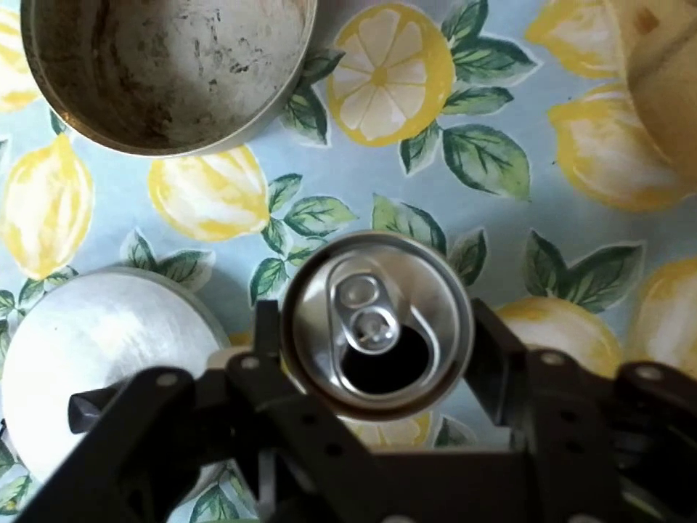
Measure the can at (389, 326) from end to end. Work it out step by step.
True span ~ 5.3 cm
Edges: (281, 326), (473, 326)
Apparent span = 473 - 281 = 192 px
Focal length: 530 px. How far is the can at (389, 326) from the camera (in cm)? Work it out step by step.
Depth = focal length * true span / apparent span = 530 * 5.3 / 192 = 14.6 cm
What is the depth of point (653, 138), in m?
0.279
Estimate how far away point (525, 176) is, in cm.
29.6
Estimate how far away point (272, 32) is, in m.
0.319
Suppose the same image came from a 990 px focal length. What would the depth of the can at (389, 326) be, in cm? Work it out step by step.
Depth = focal length * true span / apparent span = 990 * 5.3 / 192 = 27.3 cm
